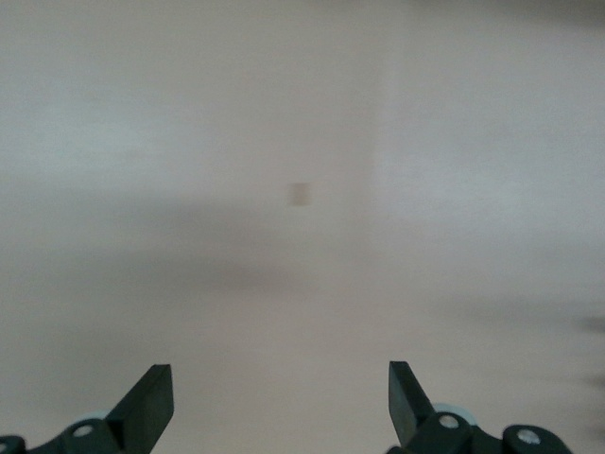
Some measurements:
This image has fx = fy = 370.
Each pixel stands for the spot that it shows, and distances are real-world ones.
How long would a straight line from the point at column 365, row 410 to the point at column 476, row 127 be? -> approximately 41.0 centimetres
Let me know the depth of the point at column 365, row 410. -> approximately 51.2 centimetres
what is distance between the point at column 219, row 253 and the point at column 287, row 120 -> approximately 19.8 centimetres
